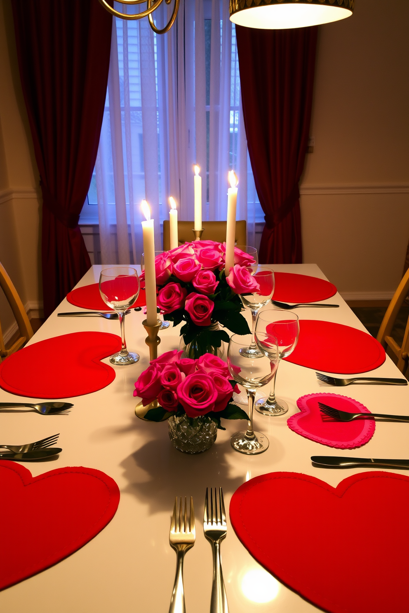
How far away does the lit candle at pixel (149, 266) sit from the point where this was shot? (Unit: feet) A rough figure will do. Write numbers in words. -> four feet
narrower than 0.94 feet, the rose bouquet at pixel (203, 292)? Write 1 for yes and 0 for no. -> 1
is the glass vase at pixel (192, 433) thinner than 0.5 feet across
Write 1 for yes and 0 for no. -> 1
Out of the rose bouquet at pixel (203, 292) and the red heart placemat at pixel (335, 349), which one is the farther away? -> the red heart placemat
